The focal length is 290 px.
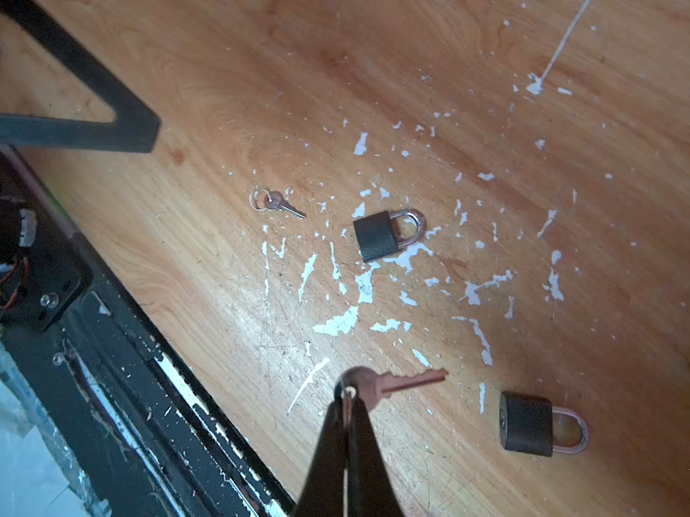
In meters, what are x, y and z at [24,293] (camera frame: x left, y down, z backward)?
(0.310, 0.032, -0.284)

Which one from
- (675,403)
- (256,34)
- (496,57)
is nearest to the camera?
(675,403)

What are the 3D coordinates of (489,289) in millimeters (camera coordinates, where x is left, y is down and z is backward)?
(-106, 21, -212)

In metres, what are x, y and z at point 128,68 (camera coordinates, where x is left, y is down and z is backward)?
(0.226, -0.186, -0.299)

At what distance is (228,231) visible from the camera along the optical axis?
0.257m

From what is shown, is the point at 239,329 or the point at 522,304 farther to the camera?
the point at 239,329

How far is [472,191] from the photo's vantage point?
0.222 meters

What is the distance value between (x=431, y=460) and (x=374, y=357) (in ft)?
0.247

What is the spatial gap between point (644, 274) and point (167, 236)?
1.230 ft

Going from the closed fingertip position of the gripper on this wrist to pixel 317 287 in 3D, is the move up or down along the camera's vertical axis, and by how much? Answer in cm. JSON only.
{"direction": "up", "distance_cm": 2.6}

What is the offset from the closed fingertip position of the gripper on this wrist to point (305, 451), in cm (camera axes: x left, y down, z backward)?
(2.9, 8.9, -12.8)

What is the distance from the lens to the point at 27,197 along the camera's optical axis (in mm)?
302

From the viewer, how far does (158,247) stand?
0.268 meters

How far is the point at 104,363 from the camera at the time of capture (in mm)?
268

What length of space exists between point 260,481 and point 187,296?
0.499 ft

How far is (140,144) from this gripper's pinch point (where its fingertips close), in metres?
0.126

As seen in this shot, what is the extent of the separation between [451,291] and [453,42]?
0.194m

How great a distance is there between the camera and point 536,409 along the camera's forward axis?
18.9cm

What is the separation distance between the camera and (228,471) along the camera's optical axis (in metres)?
0.238

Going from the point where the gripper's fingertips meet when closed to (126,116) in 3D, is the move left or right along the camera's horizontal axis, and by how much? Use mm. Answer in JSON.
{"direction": "left", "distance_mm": 87}

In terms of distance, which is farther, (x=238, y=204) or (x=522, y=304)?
(x=238, y=204)

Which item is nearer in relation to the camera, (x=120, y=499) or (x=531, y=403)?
(x=531, y=403)

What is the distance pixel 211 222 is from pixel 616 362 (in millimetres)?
324

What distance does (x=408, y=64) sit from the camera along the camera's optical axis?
0.795 ft

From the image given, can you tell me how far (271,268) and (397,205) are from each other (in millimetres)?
115

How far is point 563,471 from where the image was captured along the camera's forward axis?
193 mm

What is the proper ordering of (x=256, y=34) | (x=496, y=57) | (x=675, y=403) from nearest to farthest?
(x=675, y=403) < (x=496, y=57) < (x=256, y=34)
